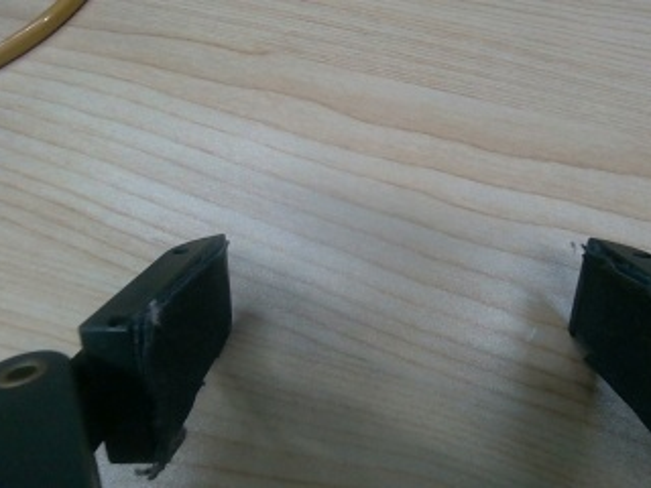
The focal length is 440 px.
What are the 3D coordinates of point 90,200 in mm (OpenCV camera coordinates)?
(-74, -14, 146)

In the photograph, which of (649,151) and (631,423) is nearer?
(631,423)

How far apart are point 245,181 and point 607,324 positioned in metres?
0.11

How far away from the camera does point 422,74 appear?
15.4cm

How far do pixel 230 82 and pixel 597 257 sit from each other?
0.13 meters

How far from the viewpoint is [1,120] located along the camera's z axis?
0.530ft

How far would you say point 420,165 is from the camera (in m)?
0.14

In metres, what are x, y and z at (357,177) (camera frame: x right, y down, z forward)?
(0.010, -0.021, 0.141)

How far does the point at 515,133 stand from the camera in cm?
14.1

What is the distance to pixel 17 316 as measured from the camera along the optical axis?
13.3cm

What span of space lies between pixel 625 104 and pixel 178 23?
16.5 cm

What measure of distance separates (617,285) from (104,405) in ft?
0.29

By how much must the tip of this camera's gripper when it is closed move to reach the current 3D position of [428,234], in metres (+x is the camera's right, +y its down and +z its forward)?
(0.014, -0.009, 0.020)

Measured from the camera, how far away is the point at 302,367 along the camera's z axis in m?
0.12

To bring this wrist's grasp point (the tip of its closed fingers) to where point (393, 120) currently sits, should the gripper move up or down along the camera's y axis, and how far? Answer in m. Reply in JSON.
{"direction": "up", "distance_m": 0.048}

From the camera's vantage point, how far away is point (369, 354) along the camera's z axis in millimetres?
121

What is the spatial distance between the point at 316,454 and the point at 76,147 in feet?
0.41

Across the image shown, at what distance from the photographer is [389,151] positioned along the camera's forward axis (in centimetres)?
14.3

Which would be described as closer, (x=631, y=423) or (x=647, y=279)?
(x=647, y=279)

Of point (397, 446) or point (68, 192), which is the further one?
point (68, 192)

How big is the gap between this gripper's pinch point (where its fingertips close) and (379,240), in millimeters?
22

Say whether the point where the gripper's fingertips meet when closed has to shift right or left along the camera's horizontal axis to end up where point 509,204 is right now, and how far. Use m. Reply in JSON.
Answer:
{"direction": "right", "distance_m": 0.040}

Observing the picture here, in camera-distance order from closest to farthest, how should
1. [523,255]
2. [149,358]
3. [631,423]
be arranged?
[149,358] → [631,423] → [523,255]

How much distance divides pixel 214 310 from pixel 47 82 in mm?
132

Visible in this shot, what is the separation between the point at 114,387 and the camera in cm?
6.7

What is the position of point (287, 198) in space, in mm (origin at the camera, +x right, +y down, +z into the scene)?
(-12, -14, 140)

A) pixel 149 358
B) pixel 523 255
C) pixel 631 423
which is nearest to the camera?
pixel 149 358
